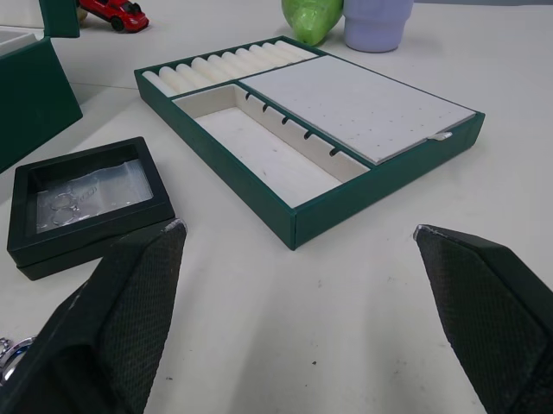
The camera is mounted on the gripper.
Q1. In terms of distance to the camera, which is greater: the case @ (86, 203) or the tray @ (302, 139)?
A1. tray

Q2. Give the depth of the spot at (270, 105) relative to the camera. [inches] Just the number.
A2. 9.0

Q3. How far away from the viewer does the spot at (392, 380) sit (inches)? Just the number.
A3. 4.7

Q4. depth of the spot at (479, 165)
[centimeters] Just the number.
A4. 21.9

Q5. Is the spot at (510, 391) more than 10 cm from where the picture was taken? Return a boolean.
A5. false

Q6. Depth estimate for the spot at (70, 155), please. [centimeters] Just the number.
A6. 19.1

